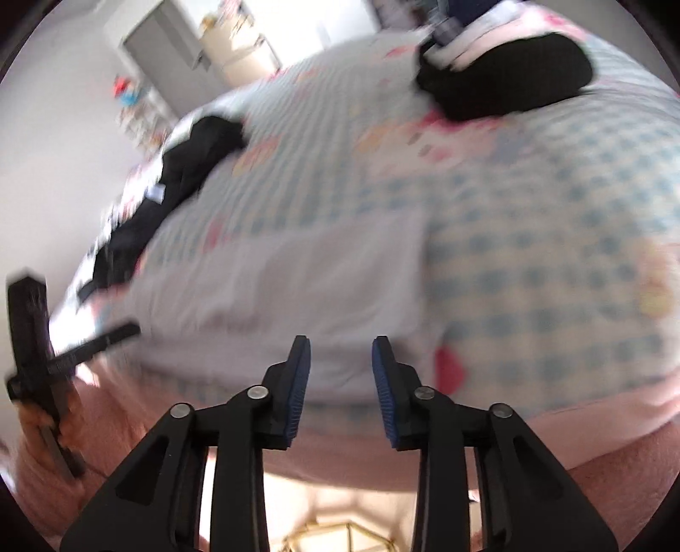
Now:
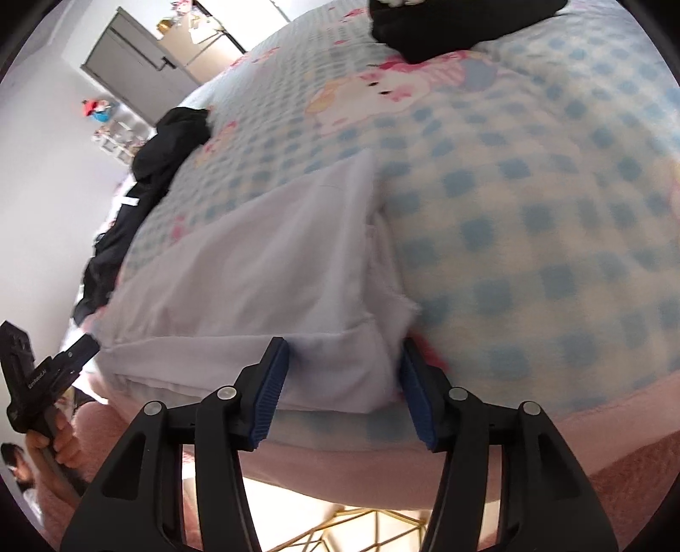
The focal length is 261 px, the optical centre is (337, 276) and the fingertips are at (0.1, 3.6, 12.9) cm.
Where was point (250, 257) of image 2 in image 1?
[316, 275]
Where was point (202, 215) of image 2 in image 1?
[247, 226]
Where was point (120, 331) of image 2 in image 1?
[149, 320]
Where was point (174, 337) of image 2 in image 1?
[224, 334]
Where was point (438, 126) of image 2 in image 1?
[471, 194]
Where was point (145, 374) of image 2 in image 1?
[175, 365]
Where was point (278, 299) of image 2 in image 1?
[342, 312]
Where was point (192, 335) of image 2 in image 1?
[246, 334]
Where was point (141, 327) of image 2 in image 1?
[180, 320]
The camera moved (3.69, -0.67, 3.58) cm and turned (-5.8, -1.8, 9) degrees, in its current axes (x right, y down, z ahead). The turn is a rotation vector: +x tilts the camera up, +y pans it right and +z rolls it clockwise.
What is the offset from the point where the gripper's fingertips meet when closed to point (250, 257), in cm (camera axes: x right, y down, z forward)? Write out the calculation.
Match in image 1: (316, 275)
Lens distortion: small
Without the rotation = (316, 275) rotated by (5.8, 1.8, -9) degrees = (322, 251)
Shift in x = 322 - 250 = 72 px
Pixels from centre = 322 - 337 = -15 px
Depth = (focal length × move right - pixels from centre × move ahead) / shift = (261 × 3.69 - (-15) × 3.58) / 72 = (963.09 - (-53.7)) / 72 = 1016.79 / 72 = 14.1 cm
Right of the camera ≈ -4.9 cm
Down from the camera ≈ -1.1 cm
From the fingertips = (right, down, depth) - fingertips = (-4.9, -1.1, 14.1) - (0.1, 3.6, 12.9) = (-5.0, -4.7, 1.2) cm
Between the fingers? no
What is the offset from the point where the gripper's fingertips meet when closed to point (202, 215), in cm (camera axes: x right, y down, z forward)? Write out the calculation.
Match in image 1: (247, 226)
Lens distortion: too large to triangulate
Depth by eye ≈ 24.5 cm
Right of the camera ≈ -14.4 cm
Down from the camera ≈ -6.4 cm
From the fingertips = (right, down, depth) - fingertips = (-14.4, -6.4, 24.5) - (0.1, 3.6, 12.9) = (-14.5, -10.0, 11.6) cm
Between the fingers? no
